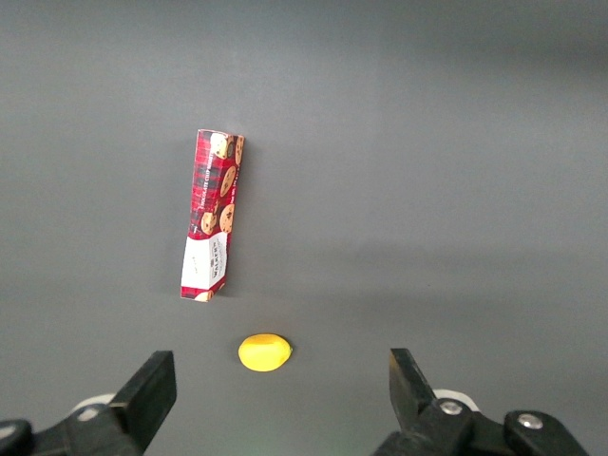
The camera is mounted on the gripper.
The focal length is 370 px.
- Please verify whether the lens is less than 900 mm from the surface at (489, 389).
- yes
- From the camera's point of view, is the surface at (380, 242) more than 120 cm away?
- no
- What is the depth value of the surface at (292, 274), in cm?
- 58.5 cm
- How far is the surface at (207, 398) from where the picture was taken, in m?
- 0.627 m
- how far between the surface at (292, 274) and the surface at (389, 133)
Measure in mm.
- 260 mm
